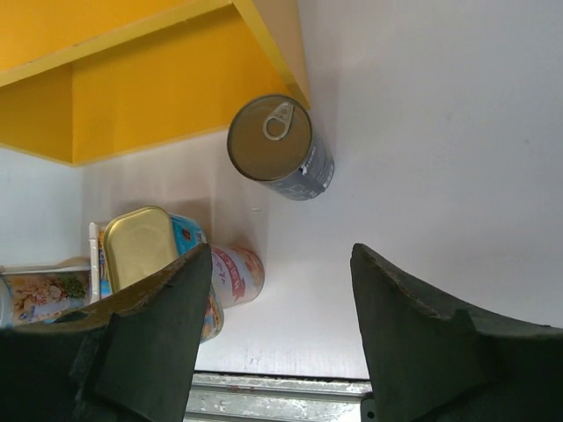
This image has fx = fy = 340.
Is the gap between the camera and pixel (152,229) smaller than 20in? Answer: Yes.
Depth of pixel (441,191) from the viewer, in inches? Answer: 13.2
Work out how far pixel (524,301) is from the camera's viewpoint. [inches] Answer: 12.0
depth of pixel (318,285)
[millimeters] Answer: 360
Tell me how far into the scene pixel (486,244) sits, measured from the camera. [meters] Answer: 0.319
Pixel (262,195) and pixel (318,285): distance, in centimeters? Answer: 11.7
